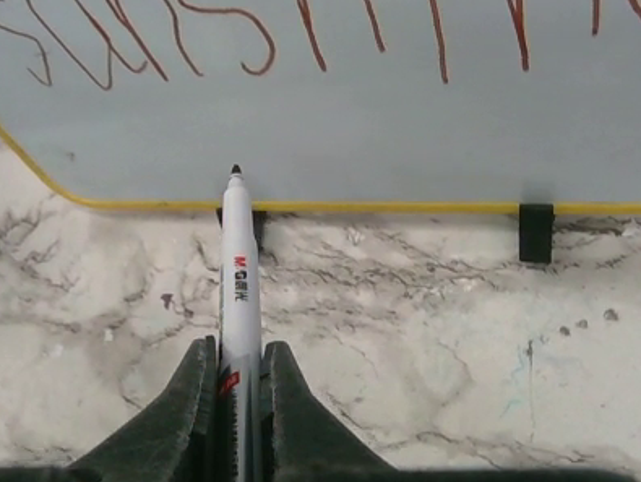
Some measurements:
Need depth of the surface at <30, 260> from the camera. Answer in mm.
405 mm

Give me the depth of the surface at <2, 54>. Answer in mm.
274 mm

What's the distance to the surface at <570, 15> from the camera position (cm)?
19.6 cm

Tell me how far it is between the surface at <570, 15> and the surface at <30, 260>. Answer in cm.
34.6 cm

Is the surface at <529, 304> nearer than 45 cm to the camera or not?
Yes

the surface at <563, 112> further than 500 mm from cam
No

